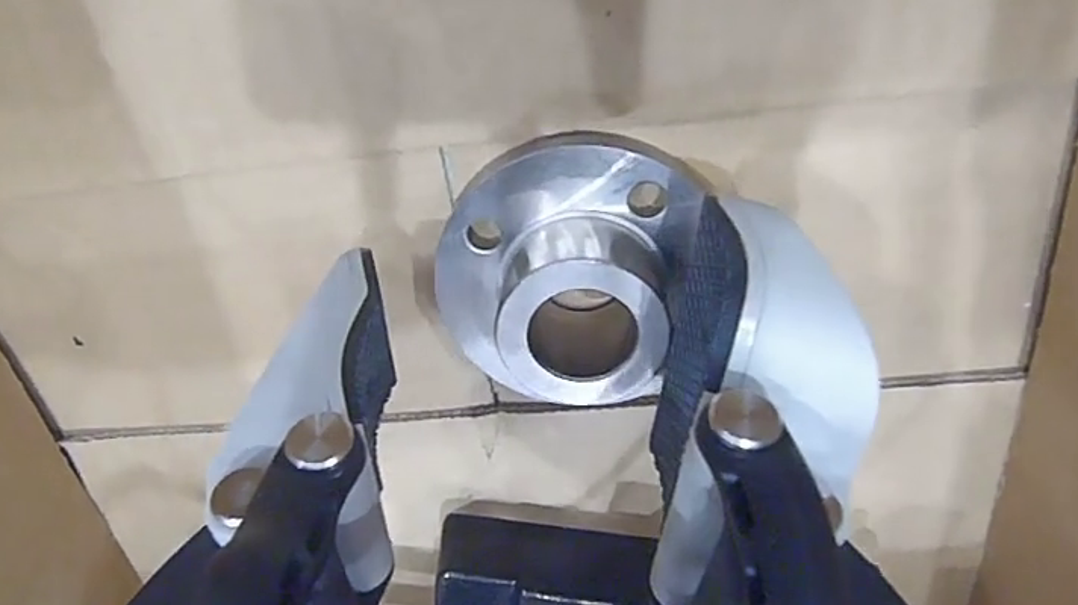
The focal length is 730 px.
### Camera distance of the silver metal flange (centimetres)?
12.0 cm

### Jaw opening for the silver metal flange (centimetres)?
3.9 cm

